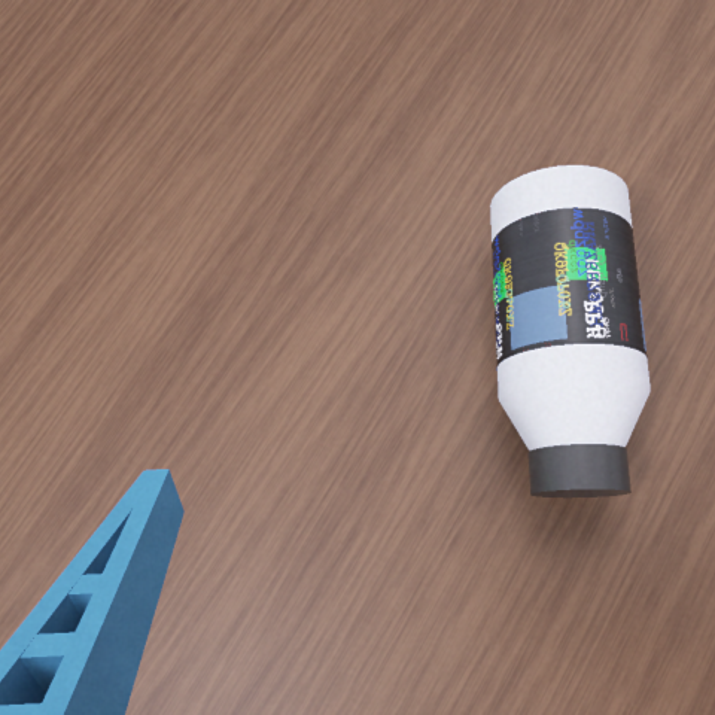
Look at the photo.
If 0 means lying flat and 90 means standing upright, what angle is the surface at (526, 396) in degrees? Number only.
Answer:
53
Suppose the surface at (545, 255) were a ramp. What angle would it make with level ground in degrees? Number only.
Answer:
19
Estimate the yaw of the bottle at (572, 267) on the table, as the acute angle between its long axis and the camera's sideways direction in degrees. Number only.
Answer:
89
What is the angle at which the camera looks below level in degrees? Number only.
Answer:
70
